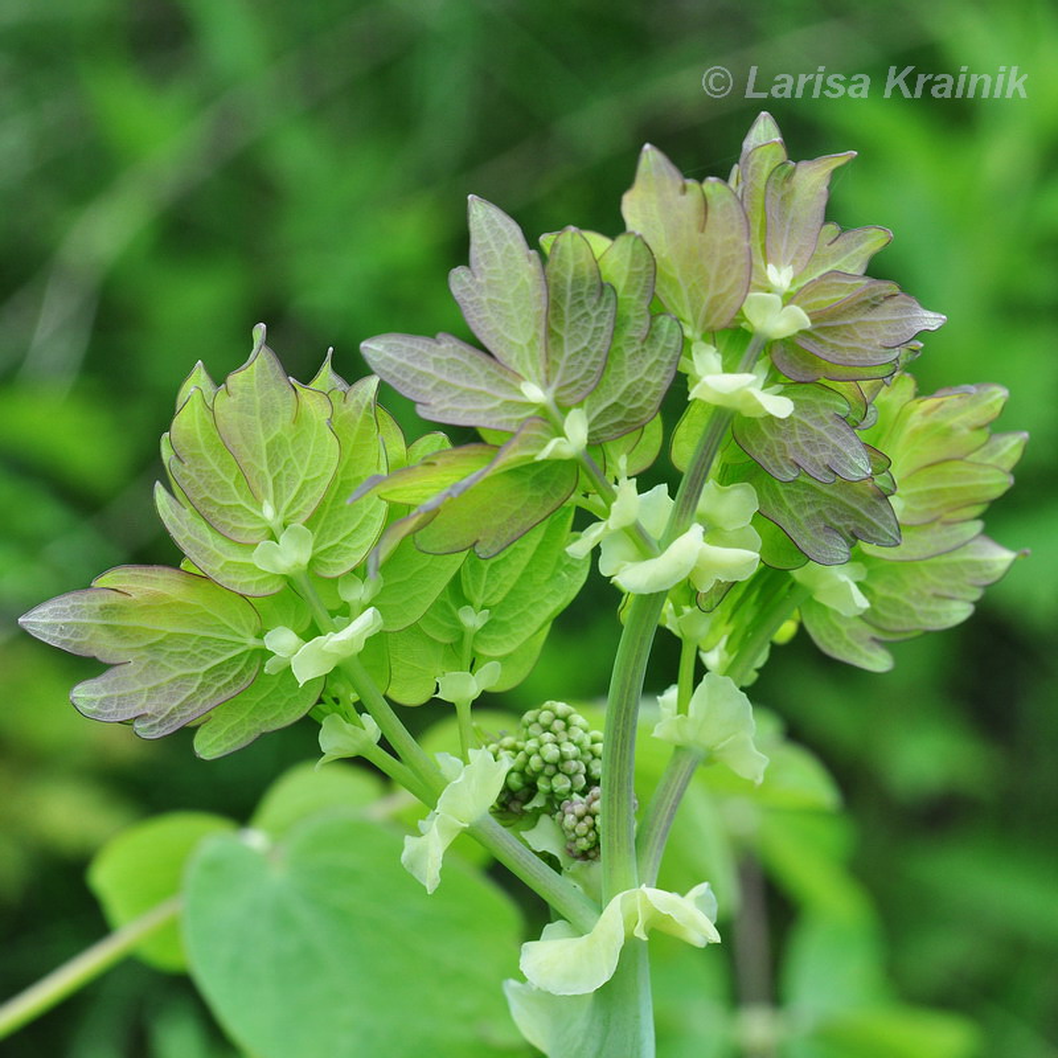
The true length of the thick stem near (435, 784), not its pixel size, is 0.050 m.
The estimated distance from the bud cluster near (549, 761) to the green leaf near (154, 646) is 0.047 m.
The width across the bud cluster near (549, 761) works out to 0.014 m.
The longest side of the green leaf near (154, 646) is approximately 0.027 m.
